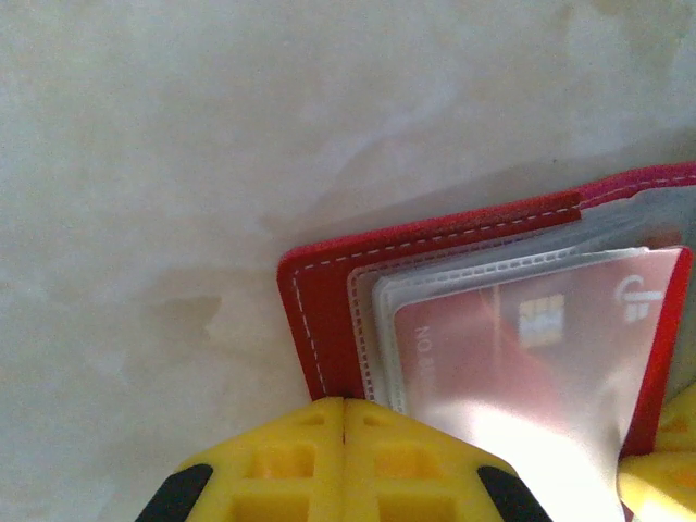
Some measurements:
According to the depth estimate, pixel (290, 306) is 3.2 inches from the camera.
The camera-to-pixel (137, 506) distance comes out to 3.8 inches.
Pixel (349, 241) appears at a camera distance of 3.1 inches.
